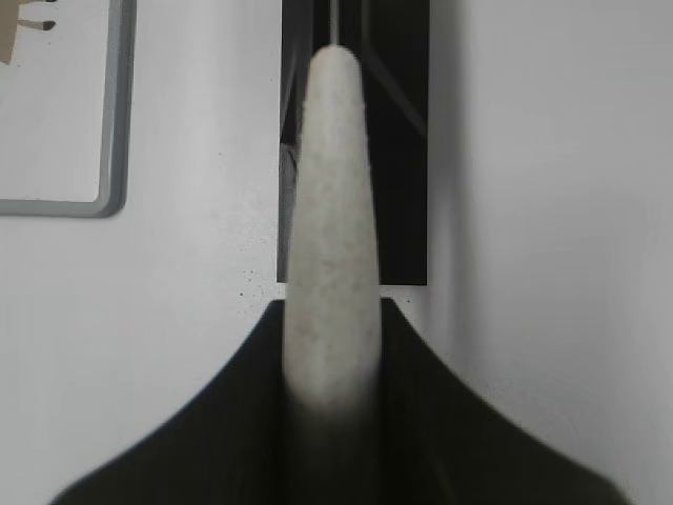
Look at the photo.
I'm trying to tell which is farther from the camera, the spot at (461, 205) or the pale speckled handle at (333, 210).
The spot at (461, 205) is the more distant one.
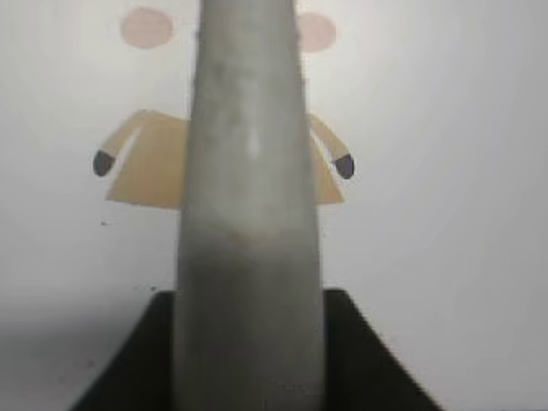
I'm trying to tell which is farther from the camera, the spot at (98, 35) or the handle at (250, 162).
The spot at (98, 35) is the more distant one.
